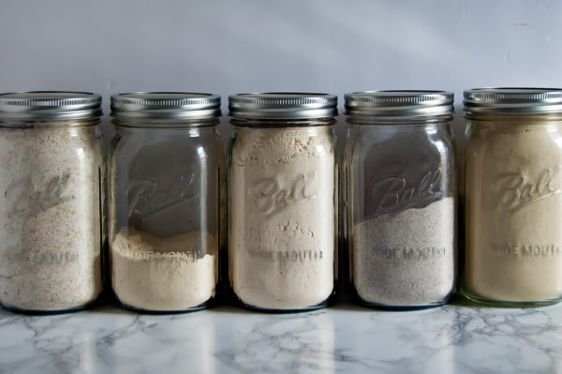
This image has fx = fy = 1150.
<question>Depth reading at the silver metal jar lid at (165,105)?</question>
<answer>36.3 inches</answer>
<question>What's the depth to the grey flour at (406,256)?</question>
<answer>36.9 inches</answer>
<question>Give me the depth of the glass mason jar at (401,198).</question>
<answer>37.0 inches</answer>
<question>Give the depth of the beige flour at (282,216) relative to the camera.</question>
<answer>36.5 inches</answer>
<question>Depth to the metal screw band lid at (399,103), please.</question>
<answer>36.6 inches</answer>
<question>What is the distance between the camera and the spot at (274,126)?</question>
<answer>36.5 inches</answer>
<question>Could you work out the distance between the grey flour at (406,256) and the silver metal jar lid at (165,105)?</question>
<answer>9.1 inches</answer>
